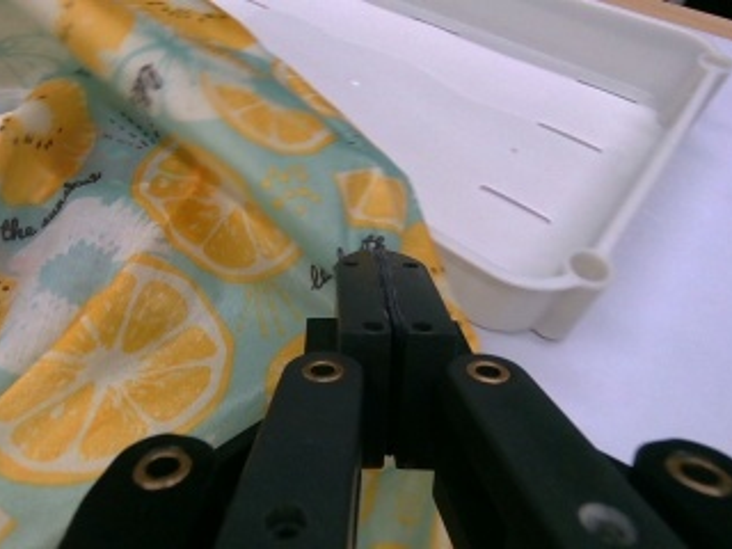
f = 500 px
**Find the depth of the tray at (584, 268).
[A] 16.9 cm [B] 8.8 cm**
A

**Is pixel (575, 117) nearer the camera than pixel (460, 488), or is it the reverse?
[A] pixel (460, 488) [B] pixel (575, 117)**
A

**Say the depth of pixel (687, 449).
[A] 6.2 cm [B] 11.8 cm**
A

